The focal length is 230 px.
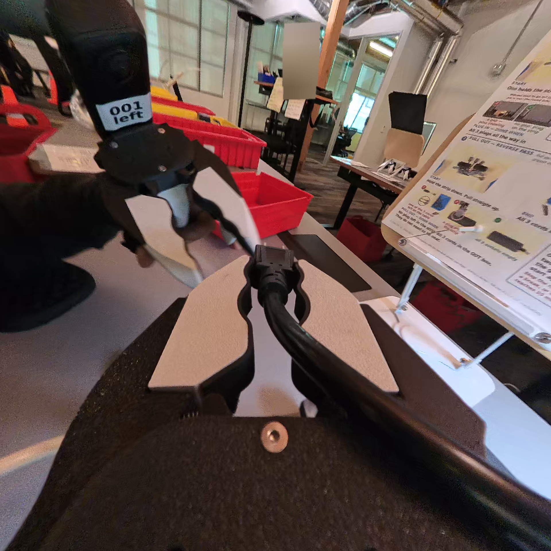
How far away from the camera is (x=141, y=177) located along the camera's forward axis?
7.12 inches

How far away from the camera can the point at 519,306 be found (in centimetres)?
26.7

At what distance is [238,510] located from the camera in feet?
0.132

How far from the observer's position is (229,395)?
7.3cm

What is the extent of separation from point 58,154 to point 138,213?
0.699 m

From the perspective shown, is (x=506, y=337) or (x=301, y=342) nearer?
(x=301, y=342)

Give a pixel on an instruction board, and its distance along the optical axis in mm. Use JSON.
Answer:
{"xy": [477, 208], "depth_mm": 319}

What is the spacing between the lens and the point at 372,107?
443.1 cm

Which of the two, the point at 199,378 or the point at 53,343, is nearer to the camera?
the point at 199,378

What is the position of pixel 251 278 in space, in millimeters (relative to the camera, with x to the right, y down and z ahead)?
(-13, 1, 124)

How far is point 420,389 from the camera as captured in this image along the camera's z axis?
0.206 feet

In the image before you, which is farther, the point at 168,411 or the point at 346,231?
the point at 346,231

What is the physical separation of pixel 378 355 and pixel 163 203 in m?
0.182

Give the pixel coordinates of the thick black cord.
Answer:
[298,328]

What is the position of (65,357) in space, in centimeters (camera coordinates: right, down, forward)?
(-24.9, 9.7, 27.4)

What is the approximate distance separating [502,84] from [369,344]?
48.5cm

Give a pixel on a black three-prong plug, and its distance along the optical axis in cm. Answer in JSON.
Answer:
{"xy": [273, 257], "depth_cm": 13.0}

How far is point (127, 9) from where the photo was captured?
0.409ft

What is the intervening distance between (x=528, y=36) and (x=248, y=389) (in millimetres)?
5441

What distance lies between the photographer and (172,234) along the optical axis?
17.4cm
